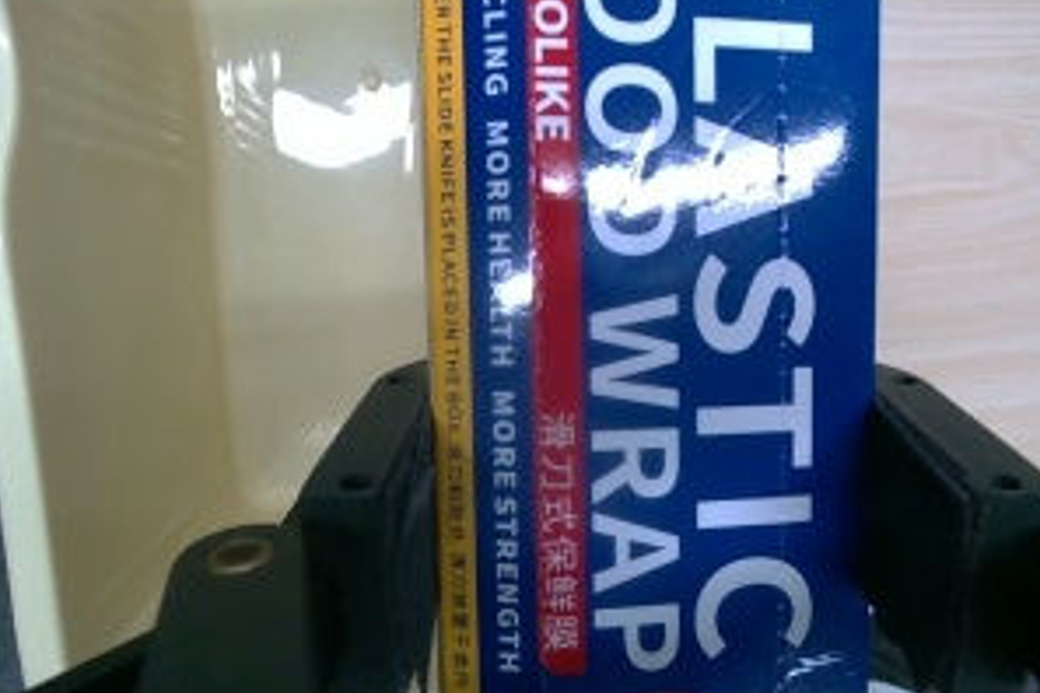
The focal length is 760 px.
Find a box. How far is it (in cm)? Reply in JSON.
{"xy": [653, 78], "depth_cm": 8.3}
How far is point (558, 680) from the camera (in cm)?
8.6
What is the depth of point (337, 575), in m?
0.071
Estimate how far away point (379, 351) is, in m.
0.342
